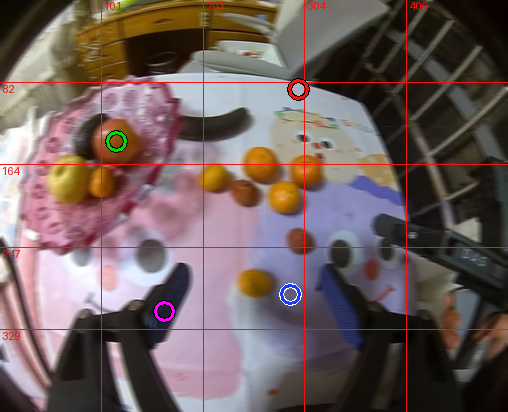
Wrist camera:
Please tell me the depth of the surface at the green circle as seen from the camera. roughly 18.4 cm
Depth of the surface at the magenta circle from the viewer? roughly 7.6 cm
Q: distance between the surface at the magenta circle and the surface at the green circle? roughly 21.3 cm
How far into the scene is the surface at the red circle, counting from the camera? roughly 35.8 cm
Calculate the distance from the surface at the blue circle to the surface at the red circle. roughly 40.1 cm
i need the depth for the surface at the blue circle roughly 22.3 cm
